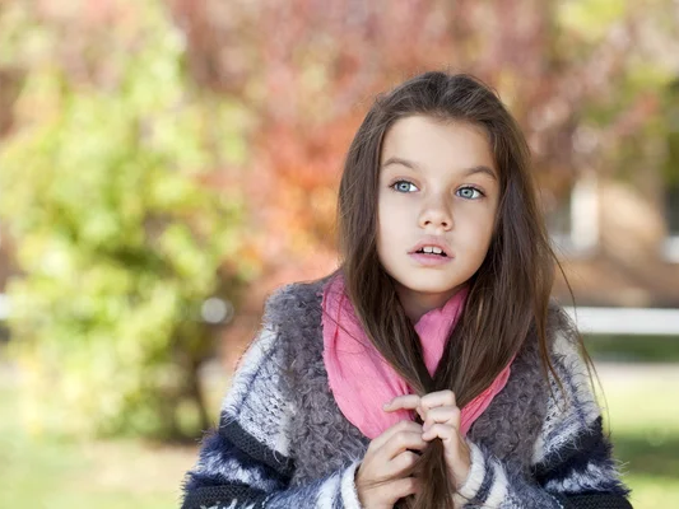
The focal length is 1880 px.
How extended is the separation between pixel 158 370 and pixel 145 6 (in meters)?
2.40

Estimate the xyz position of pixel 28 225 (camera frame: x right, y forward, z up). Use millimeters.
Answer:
(-2075, 12573, 191)

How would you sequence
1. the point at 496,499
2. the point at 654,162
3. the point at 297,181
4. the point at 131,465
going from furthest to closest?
the point at 654,162 > the point at 131,465 > the point at 297,181 > the point at 496,499

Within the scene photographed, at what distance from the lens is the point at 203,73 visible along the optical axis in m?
11.7

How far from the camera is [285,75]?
33.2 ft

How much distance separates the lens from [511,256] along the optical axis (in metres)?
3.19

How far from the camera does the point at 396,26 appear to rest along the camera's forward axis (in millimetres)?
10022

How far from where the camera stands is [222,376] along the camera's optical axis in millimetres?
15509

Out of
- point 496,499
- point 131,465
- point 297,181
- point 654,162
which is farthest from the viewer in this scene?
point 654,162

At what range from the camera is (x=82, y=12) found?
1270 cm

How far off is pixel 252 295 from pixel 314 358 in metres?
8.93

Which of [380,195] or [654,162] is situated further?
[654,162]

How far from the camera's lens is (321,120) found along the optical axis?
9782 mm

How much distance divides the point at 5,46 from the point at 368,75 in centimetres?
506

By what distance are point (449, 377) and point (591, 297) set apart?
2668 centimetres

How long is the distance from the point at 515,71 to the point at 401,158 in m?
8.01

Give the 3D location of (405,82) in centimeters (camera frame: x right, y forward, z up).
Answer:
(12, 330, 30)

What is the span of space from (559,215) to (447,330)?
25447mm

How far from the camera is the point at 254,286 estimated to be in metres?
11.6

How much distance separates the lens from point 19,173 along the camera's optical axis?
40.6ft

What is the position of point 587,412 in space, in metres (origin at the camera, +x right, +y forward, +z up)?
(0.42, 3.16, -0.27)

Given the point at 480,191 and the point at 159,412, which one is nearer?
the point at 480,191

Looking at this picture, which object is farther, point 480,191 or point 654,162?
point 654,162
